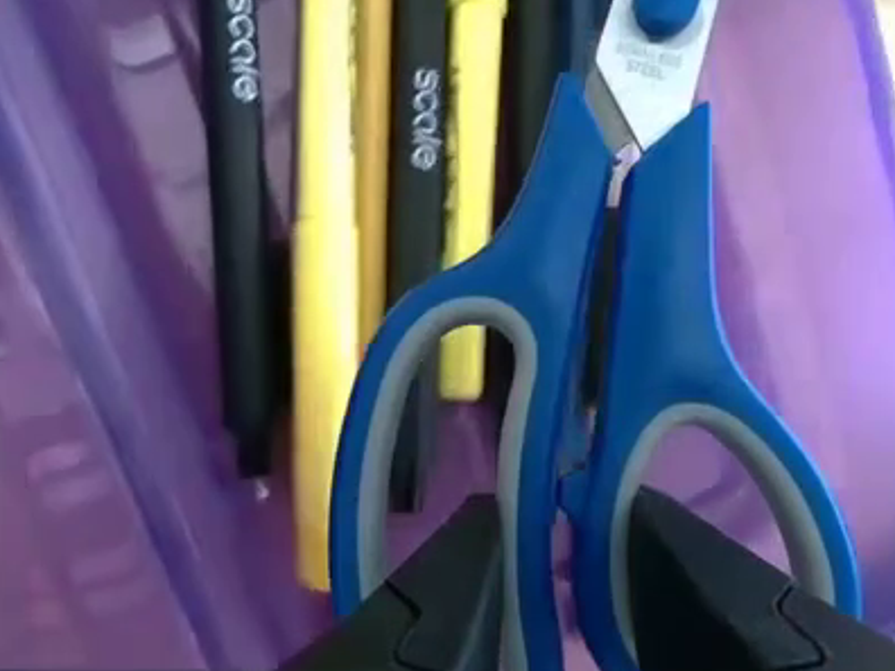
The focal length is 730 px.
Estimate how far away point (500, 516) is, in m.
0.097
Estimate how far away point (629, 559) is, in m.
0.095
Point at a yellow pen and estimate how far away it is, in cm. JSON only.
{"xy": [326, 227], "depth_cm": 13.3}
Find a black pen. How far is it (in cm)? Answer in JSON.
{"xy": [421, 86], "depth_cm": 14.0}
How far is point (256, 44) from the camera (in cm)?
13.1
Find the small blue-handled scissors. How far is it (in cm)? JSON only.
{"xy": [516, 290], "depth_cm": 10.1}
